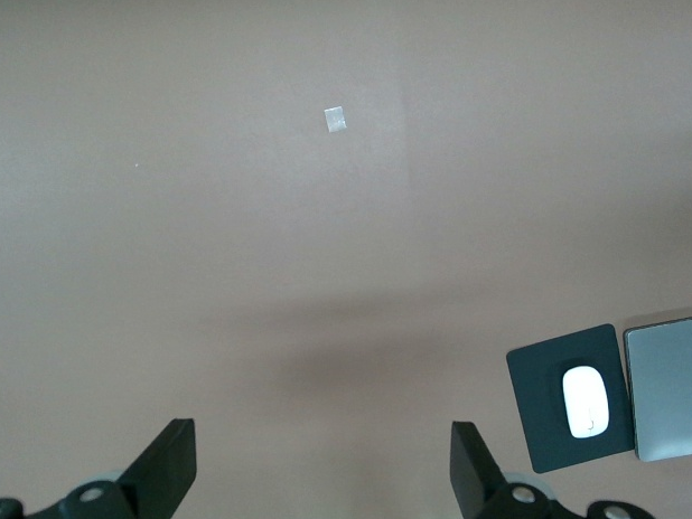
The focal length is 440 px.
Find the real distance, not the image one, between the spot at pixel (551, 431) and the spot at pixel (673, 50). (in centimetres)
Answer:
It comes to 55.0 centimetres.
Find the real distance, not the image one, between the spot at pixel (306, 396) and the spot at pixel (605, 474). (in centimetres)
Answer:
It comes to 47.4 centimetres.
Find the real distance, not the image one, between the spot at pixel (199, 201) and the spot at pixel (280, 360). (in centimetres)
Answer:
It comes to 25.4 centimetres.
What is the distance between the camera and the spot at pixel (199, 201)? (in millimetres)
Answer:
Around 606 millimetres.
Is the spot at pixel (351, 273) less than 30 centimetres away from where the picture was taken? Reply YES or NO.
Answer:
NO
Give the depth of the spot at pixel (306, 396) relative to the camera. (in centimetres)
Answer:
It's about 64.1 centimetres away.
